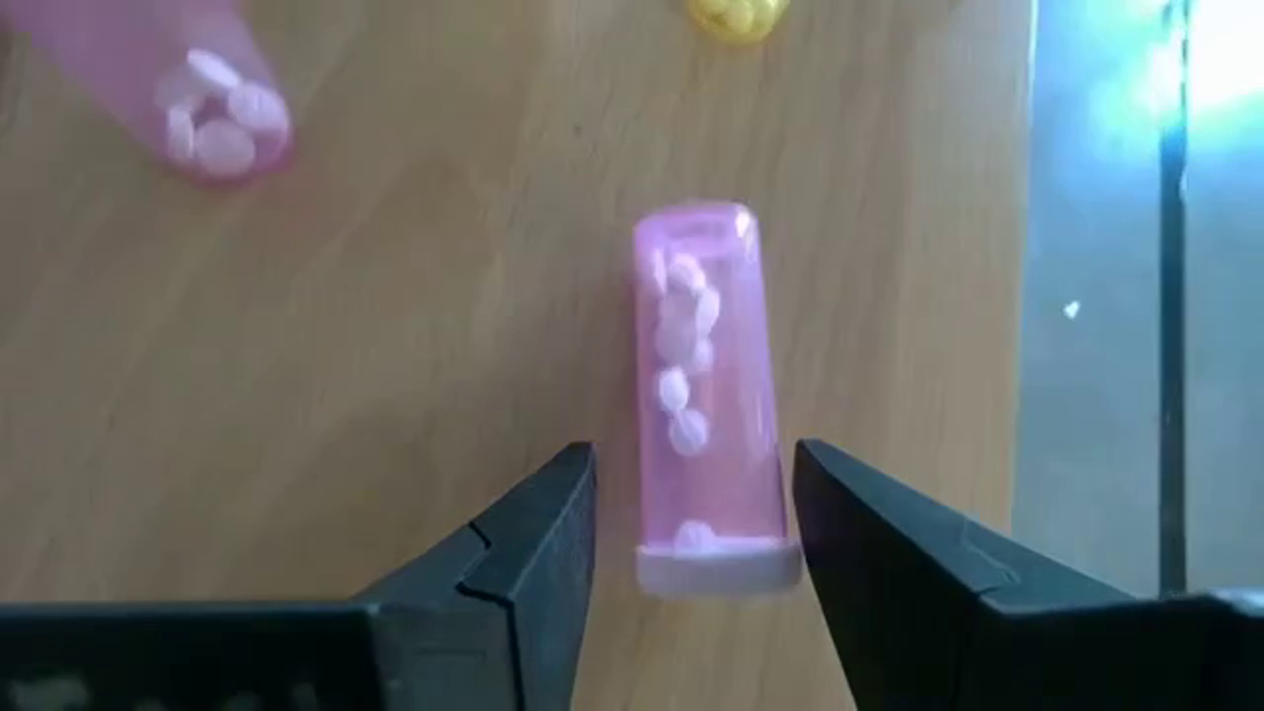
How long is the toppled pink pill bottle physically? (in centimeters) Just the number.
6.9
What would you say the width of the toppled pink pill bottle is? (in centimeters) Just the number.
2.5
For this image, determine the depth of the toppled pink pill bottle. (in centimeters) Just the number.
11.0
